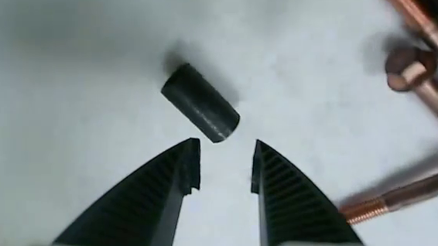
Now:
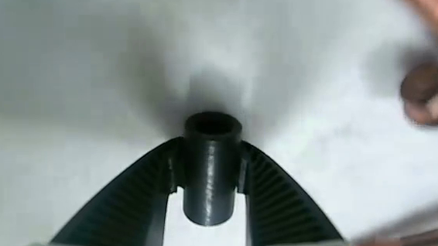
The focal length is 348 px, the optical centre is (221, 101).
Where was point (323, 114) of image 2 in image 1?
[327, 86]
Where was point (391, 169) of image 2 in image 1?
[376, 133]
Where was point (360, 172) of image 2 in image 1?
[353, 136]
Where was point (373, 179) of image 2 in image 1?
[362, 142]
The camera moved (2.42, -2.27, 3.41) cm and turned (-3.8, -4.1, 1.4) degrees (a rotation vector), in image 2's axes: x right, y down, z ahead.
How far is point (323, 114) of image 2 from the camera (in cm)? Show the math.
In image 1: (327, 86)
Lens distortion: small
Corrected for the turn = (327, 86) rotated by (3.8, 4.1, -1.4) degrees = (355, 59)
Disparity in y = 59 - 114 = -55 px
Pixels from centre = 59 - 101 = -42 px
Depth = (focal length * move down - pixels from centre * move ahead) / disparity = (348 * (-2.27) - (-42) * 3.41) / (-55) = (-789.96 - (-143.22)) / (-55) = -646.74 / (-55) = 11.8 cm
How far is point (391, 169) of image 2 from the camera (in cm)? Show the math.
In image 1: (376, 133)
Lens distortion: small
Corrected for the turn = (376, 133) rotated by (3.8, 4.1, -1.4) degrees = (407, 106)
Disparity in y = 106 - 169 = -63 px
Pixels from centre = 106 - 101 = 5 px
Depth = (focal length * move down - pixels from centre * move ahead) / disparity = (348 * (-2.27) - 5 * 3.41) / (-63) = (-789.96 - 17.05) / (-63) = -807.01 / (-63) = 12.8 cm
